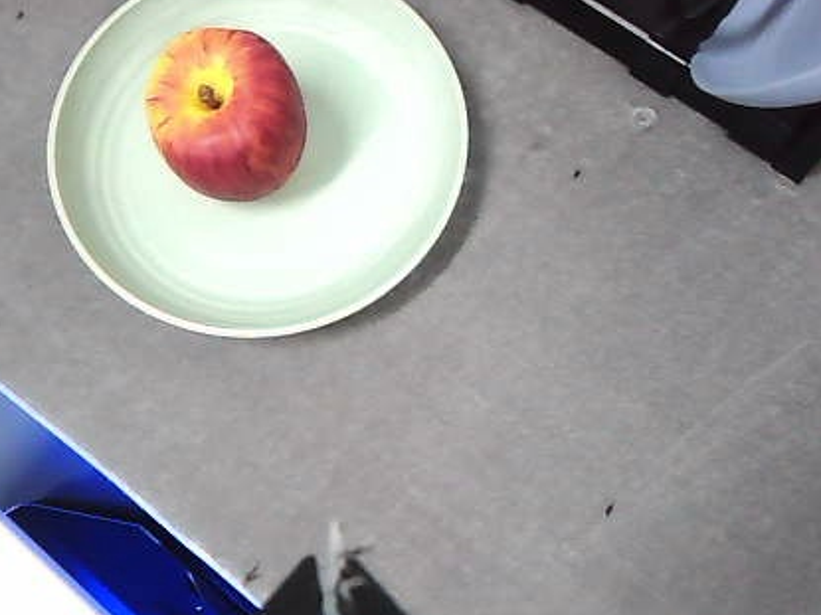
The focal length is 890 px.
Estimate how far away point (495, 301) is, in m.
0.424
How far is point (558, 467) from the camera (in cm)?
40.4
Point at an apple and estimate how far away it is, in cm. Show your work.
Location: (226, 115)
Edge pixels: (225, 28), (225, 198)
Apparent span = 198 - 28 = 170 px
Actual span ≈ 7.1 cm
Depth = focal length · actual span / apparent span = 890 · 7.1 / 170 = 37.2 cm
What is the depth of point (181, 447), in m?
0.413
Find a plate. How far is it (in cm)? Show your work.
Location: (283, 263)
Edge pixels: (55, 197), (461, 95)
Apparent span = √((461 - 55)² + (197 - 95)²) = 419 px
Actual span ≈ 19.9 cm
Depth = focal length · actual span / apparent span = 890 · 19.9 / 419 = 42.3 cm
